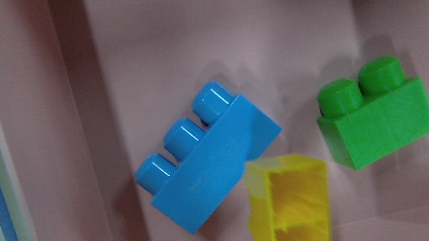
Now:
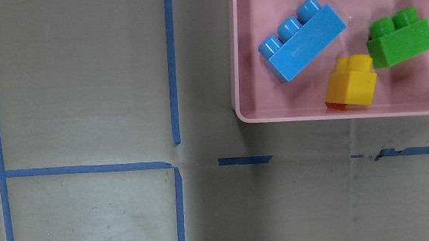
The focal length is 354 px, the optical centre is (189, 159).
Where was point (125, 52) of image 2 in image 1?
out of view
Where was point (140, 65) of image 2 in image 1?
out of view
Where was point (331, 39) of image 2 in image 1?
[254, 148]
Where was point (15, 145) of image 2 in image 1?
out of view
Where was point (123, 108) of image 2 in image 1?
out of view
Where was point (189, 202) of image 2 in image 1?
out of view
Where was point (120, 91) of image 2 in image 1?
out of view
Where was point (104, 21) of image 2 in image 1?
out of view
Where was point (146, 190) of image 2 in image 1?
out of view
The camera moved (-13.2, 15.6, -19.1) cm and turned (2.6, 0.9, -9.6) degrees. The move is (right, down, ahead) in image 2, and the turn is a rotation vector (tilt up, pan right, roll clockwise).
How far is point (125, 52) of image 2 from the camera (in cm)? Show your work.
Same point in image 1: out of view, so can't triangulate
Depth by eye ≈ 46.0 cm
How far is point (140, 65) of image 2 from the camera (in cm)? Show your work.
Same point in image 1: out of view, so can't triangulate
Depth by eye ≈ 46.3 cm
